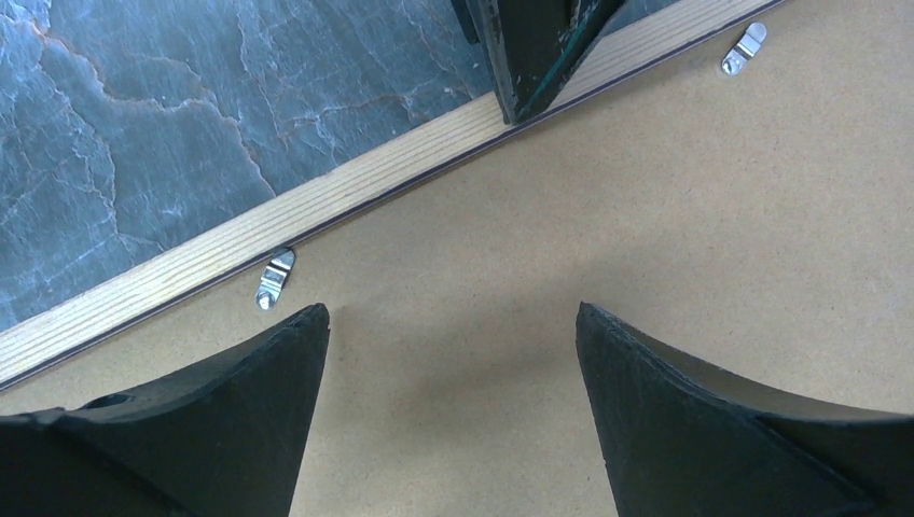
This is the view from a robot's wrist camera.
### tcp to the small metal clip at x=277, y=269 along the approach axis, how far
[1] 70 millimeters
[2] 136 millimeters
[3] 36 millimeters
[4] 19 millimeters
4

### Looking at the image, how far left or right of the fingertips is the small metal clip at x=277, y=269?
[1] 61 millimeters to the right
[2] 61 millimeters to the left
2

